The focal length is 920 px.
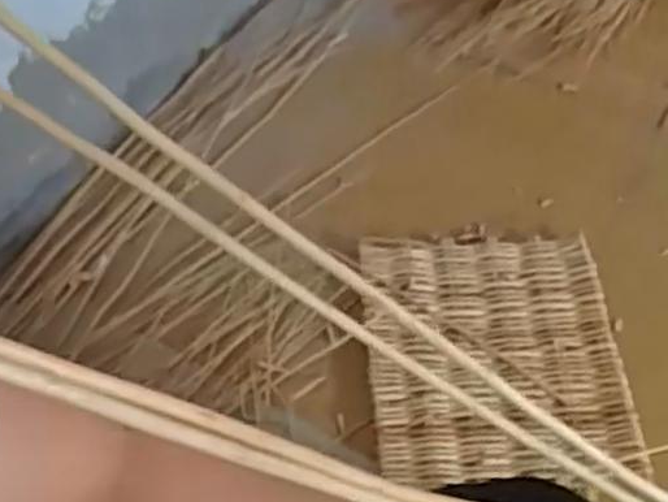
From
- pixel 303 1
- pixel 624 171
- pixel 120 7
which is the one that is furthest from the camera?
pixel 303 1

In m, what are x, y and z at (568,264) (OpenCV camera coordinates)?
(0.271, 0.016, 1.062)

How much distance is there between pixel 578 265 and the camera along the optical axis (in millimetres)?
1057

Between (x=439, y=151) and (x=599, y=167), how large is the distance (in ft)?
0.73

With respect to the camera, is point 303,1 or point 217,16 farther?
point 303,1

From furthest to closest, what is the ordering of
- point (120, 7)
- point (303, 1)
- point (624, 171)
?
1. point (303, 1)
2. point (624, 171)
3. point (120, 7)

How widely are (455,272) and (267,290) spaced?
0.22 meters

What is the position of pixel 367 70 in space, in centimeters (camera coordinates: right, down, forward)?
(4.5, -24.6, 125.7)

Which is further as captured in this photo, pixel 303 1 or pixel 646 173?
pixel 303 1

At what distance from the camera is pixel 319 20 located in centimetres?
131.4

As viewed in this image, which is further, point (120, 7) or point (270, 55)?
point (270, 55)

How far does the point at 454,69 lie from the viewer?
1.25 m

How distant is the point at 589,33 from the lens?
1.25 m

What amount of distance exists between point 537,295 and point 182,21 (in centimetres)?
56.0

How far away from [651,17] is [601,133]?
0.639 feet

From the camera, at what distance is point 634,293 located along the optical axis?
1.09 m

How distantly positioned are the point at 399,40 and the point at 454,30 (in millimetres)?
78

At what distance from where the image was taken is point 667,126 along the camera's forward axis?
3.992 feet

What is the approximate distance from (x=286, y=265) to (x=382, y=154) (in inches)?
8.08

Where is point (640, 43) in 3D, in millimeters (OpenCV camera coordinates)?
(420, -285, 1256)

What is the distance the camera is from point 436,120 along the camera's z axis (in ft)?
4.04

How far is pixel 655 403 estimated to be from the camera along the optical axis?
1.04 meters

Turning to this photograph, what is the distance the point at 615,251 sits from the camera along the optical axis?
3.663 feet
